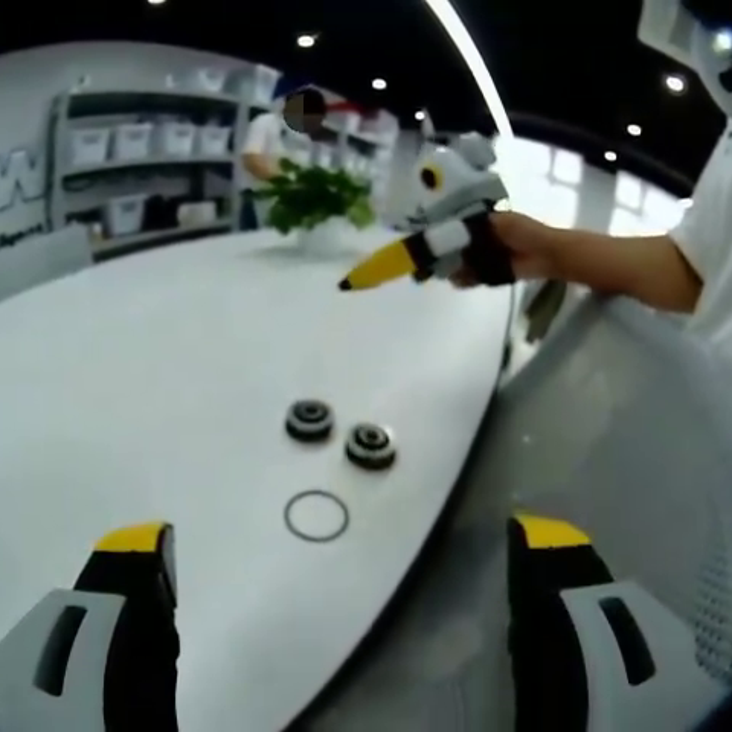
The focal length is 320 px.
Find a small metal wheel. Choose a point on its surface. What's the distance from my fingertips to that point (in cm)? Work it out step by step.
Where the fingertips would meet: pixel (343, 527), depth ~ 11.6 cm
Small metal wheel: pixel (311, 415), depth ~ 27.7 cm
Forward = object depth - fingertip depth = 27.7 - 11.6 = 16.1 cm
Right of the fingertips ~ -2.3 cm
Down from the fingertips ~ -2.4 cm
Distance = sqrt(forward**2 + right**2 + down**2) = sqrt(16.1**2 + (-2.3)**2 + (-2.4)**2) = 16.4 cm
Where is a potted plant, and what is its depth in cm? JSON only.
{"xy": [314, 199], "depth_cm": 80.0}
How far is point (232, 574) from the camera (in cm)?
16.6
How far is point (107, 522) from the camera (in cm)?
17.6
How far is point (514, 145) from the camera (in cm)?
338.1
